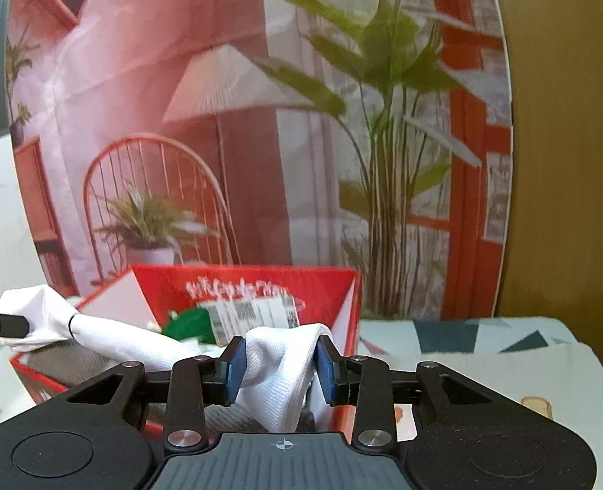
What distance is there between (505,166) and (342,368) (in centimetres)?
50.9

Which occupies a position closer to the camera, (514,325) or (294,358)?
(294,358)

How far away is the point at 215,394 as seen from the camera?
88 millimetres

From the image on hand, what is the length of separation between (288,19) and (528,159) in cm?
45.5

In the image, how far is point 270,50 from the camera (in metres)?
0.477

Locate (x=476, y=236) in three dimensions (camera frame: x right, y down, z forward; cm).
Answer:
(30.5, -1.8, 50.4)

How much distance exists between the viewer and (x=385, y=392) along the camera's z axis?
0.075 m

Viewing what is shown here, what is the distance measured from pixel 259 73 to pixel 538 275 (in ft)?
1.959

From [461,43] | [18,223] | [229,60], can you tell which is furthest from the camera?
[18,223]

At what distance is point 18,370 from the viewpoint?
0.196m

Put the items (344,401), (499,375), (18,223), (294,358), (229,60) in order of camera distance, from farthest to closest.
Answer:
(18,223) > (229,60) > (499,375) > (294,358) > (344,401)

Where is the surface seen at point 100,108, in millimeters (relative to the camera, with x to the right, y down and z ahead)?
(-441, -316, 578)

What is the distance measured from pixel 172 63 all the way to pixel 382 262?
0.546 m

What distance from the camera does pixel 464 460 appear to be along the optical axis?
1.74 inches

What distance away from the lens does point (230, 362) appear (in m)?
0.100

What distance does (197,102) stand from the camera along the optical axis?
1.758 ft

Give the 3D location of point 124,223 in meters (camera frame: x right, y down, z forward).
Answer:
(-0.408, -0.055, 0.673)

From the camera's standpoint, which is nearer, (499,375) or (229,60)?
(499,375)

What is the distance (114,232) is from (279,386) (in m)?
0.719

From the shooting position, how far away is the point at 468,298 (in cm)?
54.2

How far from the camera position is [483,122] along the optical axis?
0.438m

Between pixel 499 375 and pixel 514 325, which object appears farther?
pixel 514 325

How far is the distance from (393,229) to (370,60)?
28.6 centimetres
